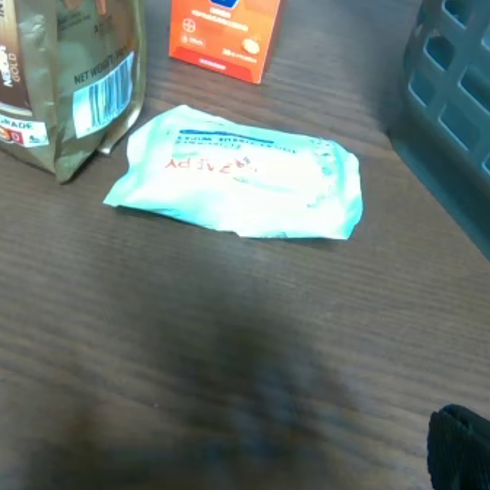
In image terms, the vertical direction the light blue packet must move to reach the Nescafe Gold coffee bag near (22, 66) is up.
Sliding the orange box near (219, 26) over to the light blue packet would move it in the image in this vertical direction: down.
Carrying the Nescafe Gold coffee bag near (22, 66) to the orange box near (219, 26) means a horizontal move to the right in the frame.
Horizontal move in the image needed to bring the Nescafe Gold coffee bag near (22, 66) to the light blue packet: right.
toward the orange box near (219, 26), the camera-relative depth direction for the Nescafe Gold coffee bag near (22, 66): farther
